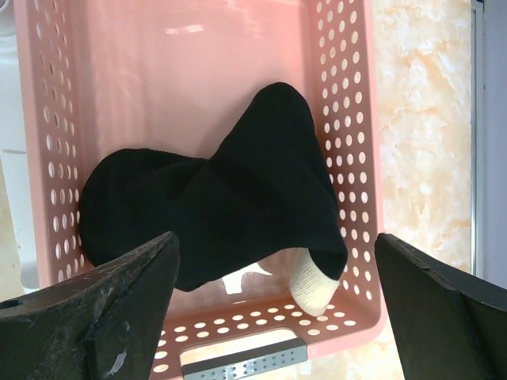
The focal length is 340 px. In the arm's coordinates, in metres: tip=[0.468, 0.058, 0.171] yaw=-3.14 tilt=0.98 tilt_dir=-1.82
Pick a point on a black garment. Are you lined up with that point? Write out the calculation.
Black garment: pixel (245, 203)
Going straight down, the gripper lands at: (243, 231)
Offset right in the image ≈ 0.002 m
Offset up in the image ≈ 0.017 m
Image right, in the arm's axes = (cos(yaw), sin(yaw)) = (cos(-3.14), sin(-3.14)) = (-1.000, -0.002)
Image up, in the arm's axes = (-sin(yaw), cos(yaw)) = (0.002, -1.000)
Move = offset right × image right + offset up × image up = 0.002 × (-1.000, -0.002) + 0.017 × (0.002, -1.000) = (-0.002, -0.017) m
New position = tip + move = (0.468, 0.058) + (-0.002, -0.017) = (0.466, 0.041) m
Distance to move = √((-0.002)² + (-0.017)²) = 0.017 m
Lined up (within 0.02 m)? 0.017 < 0.02, so yes
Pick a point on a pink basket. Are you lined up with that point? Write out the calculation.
Pink basket: pixel (144, 71)
Going straight down, the gripper lands at: (243, 231)
Offset right in the image ≈ -0.062 m
Offset up in the image ≈ 0.120 m
Image right, in the arm's axes = (cos(yaw), sin(yaw)) = (cos(-3.14), sin(-3.14)) = (-1.000, -0.002)
Image up, in the arm's axes = (-sin(yaw), cos(yaw)) = (0.002, -1.000)
Move = offset right × image right + offset up × image up = -0.062 × (-1.000, -0.002) + 0.120 × (0.002, -1.000) = (0.062, -0.120) m
New position = tip + move = (0.468, 0.058) + (0.062, -0.120) = (0.530, -0.062) m
Distance to move = √(0.062² + (-0.120)²) = 0.135 m
Lined up (within 0.02 m)? 0.135 ≥ 0.02, so no
